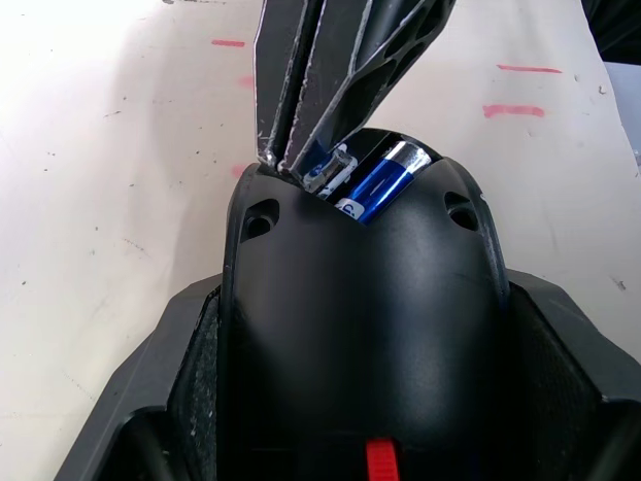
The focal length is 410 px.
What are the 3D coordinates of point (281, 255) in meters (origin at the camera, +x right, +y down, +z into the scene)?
(-0.007, 0.003, 0.078)

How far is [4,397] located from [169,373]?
58 millimetres

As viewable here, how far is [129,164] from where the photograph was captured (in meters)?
0.115

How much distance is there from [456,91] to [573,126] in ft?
0.126

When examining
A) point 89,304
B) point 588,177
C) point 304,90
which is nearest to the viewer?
point 304,90

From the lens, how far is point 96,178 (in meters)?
0.113

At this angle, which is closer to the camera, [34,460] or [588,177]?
[34,460]

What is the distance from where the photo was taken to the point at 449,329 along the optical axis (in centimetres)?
7.4

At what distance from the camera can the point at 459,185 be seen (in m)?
0.089

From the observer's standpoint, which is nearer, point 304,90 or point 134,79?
point 304,90

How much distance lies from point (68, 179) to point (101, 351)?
5.1 centimetres

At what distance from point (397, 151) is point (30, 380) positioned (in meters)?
0.096

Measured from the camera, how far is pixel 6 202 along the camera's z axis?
108 mm

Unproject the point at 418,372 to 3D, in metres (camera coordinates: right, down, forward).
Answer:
(0.017, 0.023, 0.072)

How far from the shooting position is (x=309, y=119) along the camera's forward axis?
0.066 metres

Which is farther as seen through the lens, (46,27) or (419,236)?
(46,27)

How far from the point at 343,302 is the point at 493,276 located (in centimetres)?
3.1

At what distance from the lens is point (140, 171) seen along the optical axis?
0.114 meters

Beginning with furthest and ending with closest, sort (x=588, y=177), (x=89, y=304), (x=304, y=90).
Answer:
(x=588, y=177) > (x=89, y=304) > (x=304, y=90)

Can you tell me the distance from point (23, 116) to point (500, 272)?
13.8cm

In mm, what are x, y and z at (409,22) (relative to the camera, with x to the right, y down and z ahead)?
(14, -34, 62)

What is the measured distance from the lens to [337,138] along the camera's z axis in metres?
0.075

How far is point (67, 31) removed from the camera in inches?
5.29
